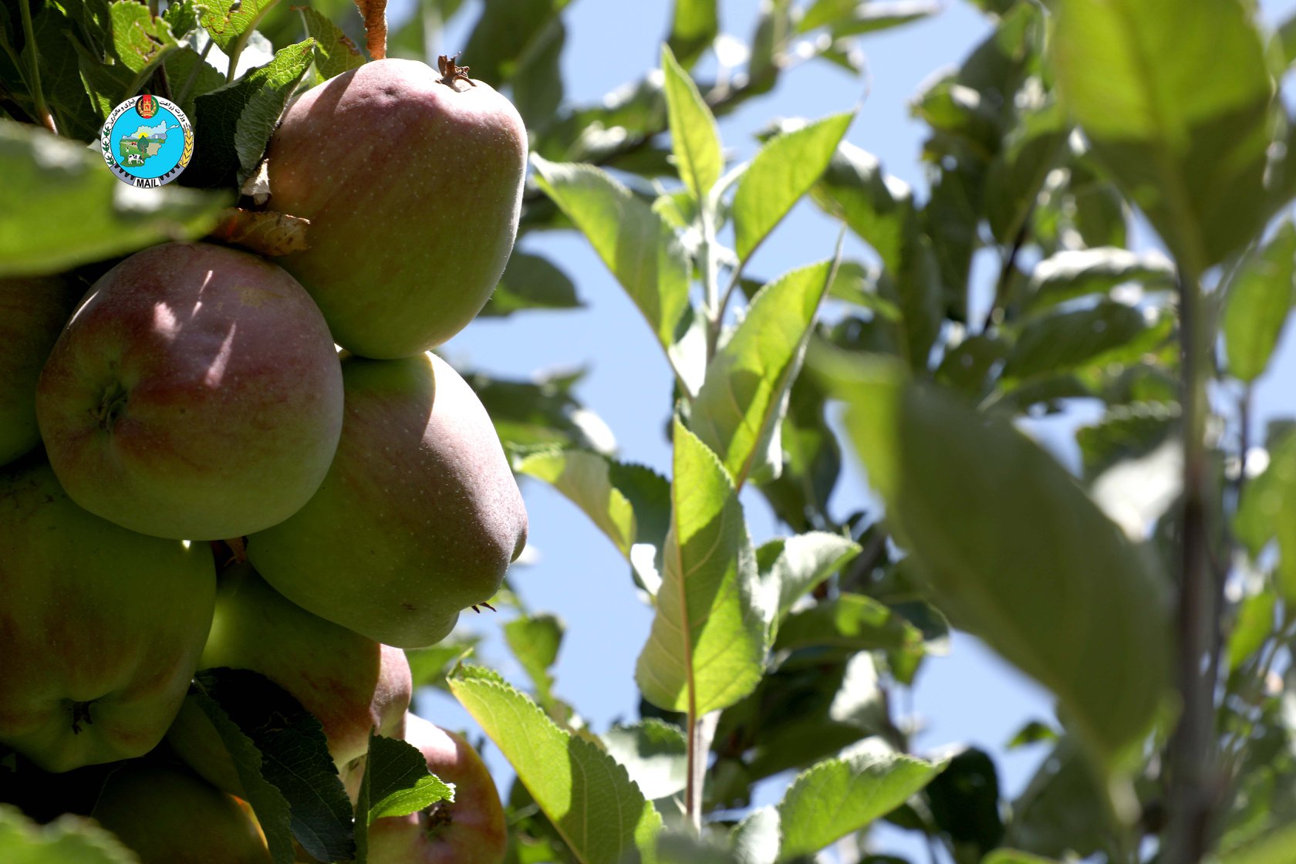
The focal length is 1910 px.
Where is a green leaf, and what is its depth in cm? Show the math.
Position in the image: (1012, 558)
Edges: (825, 352), (1156, 714)
Size in pixels = sqrt((1156 - 825)^2 + (714 - 352)^2) = 491 px
Physical size ≈ 8.4 cm
Depth = focal length * physical size / size in pixels = 1910 * 8.4 / 491 = 32.7 cm
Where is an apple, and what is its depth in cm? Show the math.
Position in the image: (192, 394)
Edges: (49, 459), (327, 335)
Size in pixels = sqrt((327 - 49)^2 + (459 - 335)^2) = 304 px
Physical size ≈ 7.3 cm
Depth = focal length * physical size / size in pixels = 1910 * 7.3 / 304 = 45.9 cm
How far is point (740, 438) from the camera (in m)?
0.616
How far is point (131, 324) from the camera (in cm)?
45.8
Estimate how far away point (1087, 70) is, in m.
0.352
